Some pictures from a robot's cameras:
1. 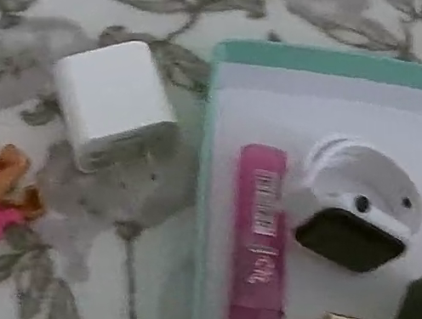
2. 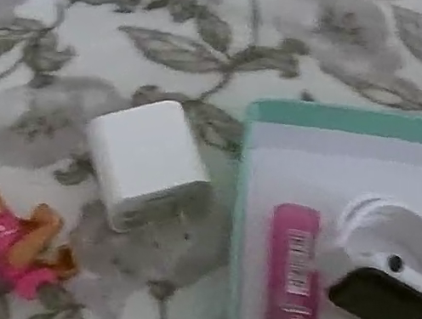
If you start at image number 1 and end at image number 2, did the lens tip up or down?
up
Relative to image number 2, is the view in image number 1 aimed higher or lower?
lower
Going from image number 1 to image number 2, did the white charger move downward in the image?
yes
